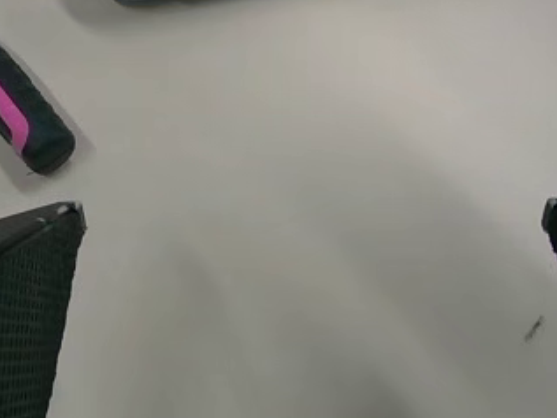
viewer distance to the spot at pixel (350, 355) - 15.2 centimeters
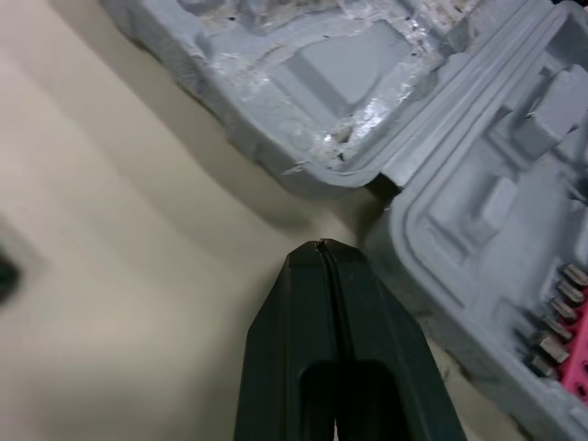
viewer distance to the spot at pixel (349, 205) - 11.8 centimeters
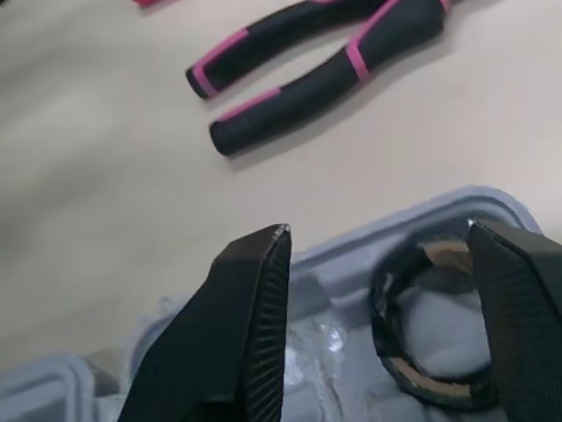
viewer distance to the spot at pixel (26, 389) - 16.5 centimeters
